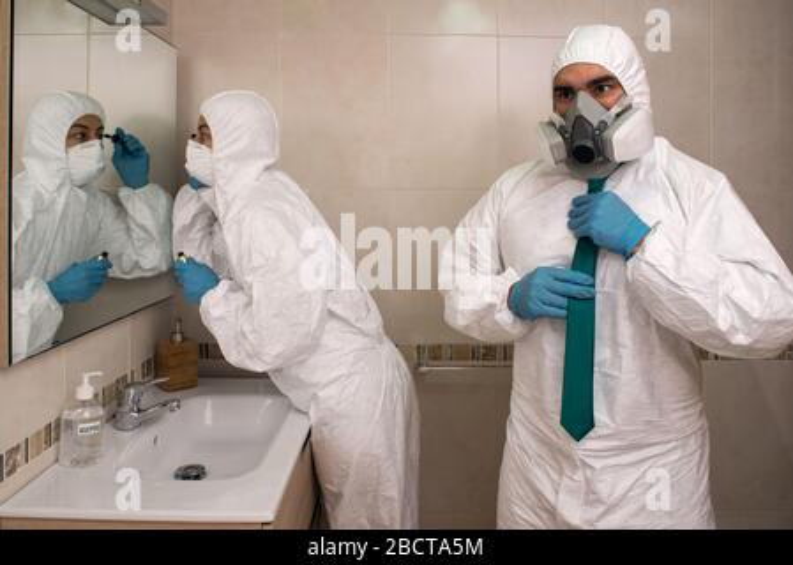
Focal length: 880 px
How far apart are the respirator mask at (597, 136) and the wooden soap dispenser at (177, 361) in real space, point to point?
1.10m
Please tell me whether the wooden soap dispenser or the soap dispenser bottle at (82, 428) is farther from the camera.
the wooden soap dispenser
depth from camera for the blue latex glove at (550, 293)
1.65m
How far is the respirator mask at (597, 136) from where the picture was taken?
1.62m
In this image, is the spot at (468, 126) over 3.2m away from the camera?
no
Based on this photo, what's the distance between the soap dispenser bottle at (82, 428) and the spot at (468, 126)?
1.18m
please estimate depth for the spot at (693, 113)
2.23m
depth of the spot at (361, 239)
2.26m
